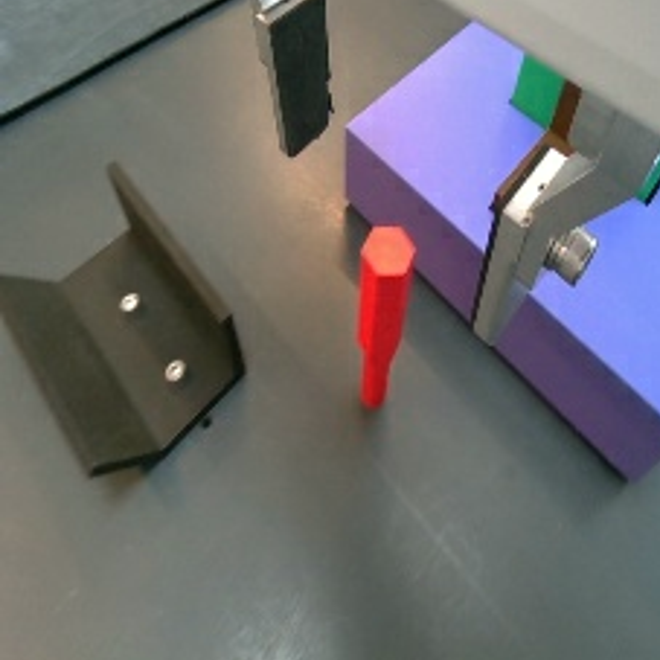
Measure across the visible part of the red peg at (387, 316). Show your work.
True size ≈ 1.9 cm
Endpoints: (362, 315), (402, 317)
Size in the image = sqrt((402 - 362)^2 + (317 - 315)^2) = 40 px
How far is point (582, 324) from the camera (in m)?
0.23
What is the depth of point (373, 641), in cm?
21.6
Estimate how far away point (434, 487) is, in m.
0.25
